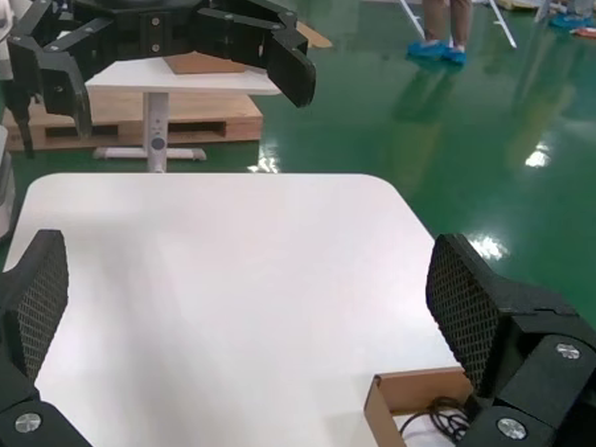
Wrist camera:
Operator: For this image, determine the depth of the box at [386, 421].
Robot: The depth is 20.7 inches.
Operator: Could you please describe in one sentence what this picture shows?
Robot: A black gripper is held open over a white tabletop with an open cardboard box holding a dark cable at its corner, while another robotic gripper, a second table and a person's legs are visible behind it.
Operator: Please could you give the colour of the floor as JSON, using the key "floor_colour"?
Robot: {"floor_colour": "green"}
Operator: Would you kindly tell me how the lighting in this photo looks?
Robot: Bright, with reflections on the floor
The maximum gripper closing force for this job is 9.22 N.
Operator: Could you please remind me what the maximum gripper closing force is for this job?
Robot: The maximum gripper closing force is 9.22 N.
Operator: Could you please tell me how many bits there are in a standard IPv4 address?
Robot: 32 bits
